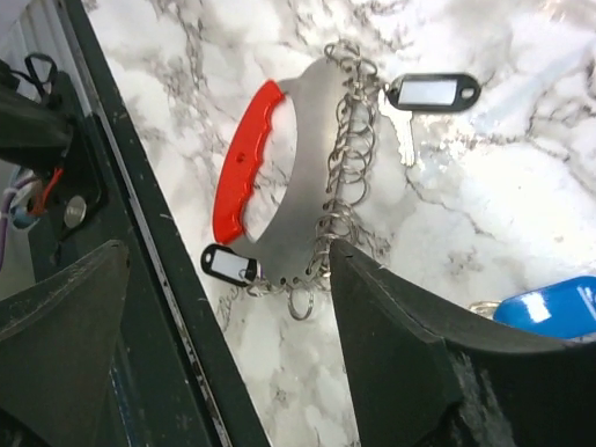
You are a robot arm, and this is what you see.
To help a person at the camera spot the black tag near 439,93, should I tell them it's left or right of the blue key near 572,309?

Left.

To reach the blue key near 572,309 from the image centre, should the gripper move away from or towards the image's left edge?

Away from.

